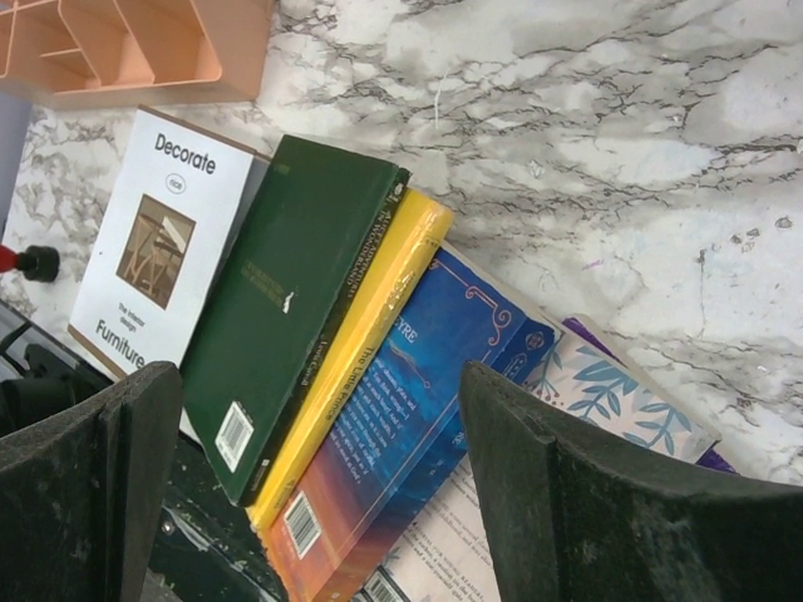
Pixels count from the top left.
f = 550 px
Imagine wiping the image blank with a sideways stroke beginning at the right border. Does the white book at pixel <183, 191> vanish ahead of the centre point?
no
A point further along the ray from the yellow book at pixel <420, 225> past the white book at pixel <183, 191> lies on which side of the white book at pixel <183, 191>, right or left?
left
